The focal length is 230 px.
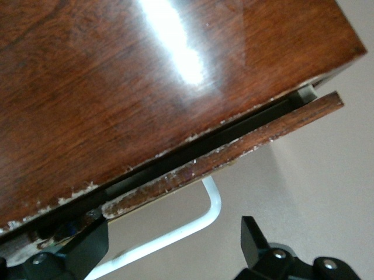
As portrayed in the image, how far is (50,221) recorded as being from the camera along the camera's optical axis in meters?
0.13

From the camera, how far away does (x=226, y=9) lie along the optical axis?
0.352ft

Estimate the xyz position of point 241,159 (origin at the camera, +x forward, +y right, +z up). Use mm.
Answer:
(308, 72, -23)

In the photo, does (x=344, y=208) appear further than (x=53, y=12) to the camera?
Yes

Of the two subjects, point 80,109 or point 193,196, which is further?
point 193,196

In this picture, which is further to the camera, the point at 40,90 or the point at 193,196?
the point at 193,196

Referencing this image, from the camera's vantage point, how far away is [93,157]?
0.11 metres

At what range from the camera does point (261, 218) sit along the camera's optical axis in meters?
0.30

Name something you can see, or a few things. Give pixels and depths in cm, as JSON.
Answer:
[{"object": "drawer", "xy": [233, 158], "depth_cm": 11.3}]

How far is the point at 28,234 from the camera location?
0.407ft

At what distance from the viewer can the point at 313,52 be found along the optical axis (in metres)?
0.10

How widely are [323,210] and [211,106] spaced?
0.27m

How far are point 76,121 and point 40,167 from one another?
0.03 meters

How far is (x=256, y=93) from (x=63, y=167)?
0.317 ft

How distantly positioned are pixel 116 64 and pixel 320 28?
97mm

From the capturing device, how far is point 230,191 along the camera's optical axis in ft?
1.00

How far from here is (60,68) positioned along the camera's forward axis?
0.368ft

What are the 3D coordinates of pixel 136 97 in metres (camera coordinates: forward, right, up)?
(0.107, -0.025, 0.021)
